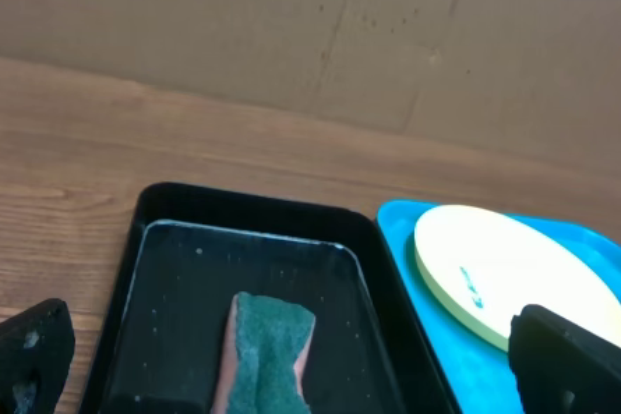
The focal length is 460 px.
The sponge at (268,336) left of the gripper? (yes/no) -> yes
The black tray at (218,241) left of the gripper? (yes/no) -> yes
How far away along the pointing direction is the black tray at (218,241) from the gripper fingertips (m)? -> 0.216 metres
In the approach direction, what's the distance between the fingertips and the sponge at (268,336) (m)? -> 0.121 metres
